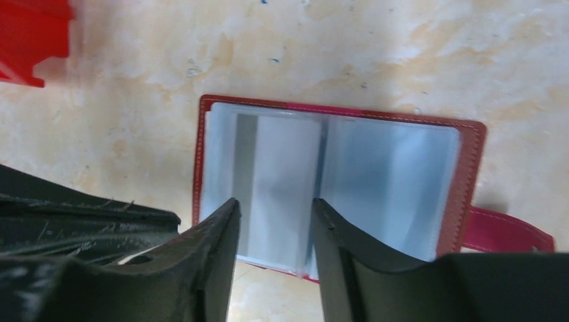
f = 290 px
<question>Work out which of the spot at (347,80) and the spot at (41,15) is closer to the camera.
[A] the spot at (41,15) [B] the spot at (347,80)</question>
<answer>B</answer>
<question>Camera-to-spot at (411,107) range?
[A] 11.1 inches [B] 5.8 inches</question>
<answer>B</answer>
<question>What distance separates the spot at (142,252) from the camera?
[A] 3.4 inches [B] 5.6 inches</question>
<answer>B</answer>
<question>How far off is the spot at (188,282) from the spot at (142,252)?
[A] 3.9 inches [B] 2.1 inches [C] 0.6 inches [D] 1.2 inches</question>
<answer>A</answer>
